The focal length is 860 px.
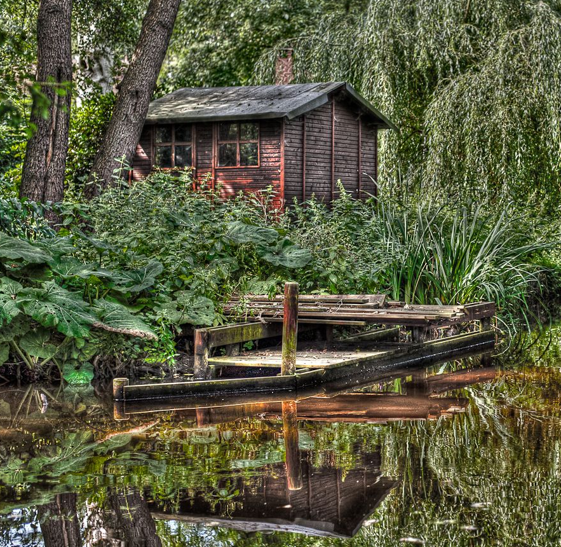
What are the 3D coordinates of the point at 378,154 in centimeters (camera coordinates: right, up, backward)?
(239, 288, -2101)

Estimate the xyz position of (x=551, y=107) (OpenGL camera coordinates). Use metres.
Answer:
(5.48, 3.35, -17.46)

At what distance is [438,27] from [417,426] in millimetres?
14689

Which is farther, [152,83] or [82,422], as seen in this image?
[152,83]

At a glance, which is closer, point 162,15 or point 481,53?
point 162,15

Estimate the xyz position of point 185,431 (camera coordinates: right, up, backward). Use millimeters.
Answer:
(-785, -1301, -7078)

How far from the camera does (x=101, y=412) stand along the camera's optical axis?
7924 millimetres

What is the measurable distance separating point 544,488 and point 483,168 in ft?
43.0

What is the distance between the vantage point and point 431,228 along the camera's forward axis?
1353 cm

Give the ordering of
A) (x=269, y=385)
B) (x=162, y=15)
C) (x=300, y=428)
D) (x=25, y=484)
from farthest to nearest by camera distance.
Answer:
1. (x=162, y=15)
2. (x=269, y=385)
3. (x=300, y=428)
4. (x=25, y=484)

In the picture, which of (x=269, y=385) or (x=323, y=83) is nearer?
(x=269, y=385)

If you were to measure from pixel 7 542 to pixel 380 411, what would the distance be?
4.09m

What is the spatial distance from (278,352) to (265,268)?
5.26 ft

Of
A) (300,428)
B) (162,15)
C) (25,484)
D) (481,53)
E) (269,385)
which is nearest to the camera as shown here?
(25,484)

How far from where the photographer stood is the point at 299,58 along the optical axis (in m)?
23.6

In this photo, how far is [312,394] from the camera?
860 centimetres

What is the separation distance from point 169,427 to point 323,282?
5.01 m

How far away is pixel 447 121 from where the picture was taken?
18348 millimetres

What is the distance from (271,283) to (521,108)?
923 centimetres

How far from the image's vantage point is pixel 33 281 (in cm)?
946

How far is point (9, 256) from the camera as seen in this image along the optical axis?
900 cm

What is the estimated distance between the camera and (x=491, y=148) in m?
17.7

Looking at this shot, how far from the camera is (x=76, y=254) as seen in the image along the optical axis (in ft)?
33.9
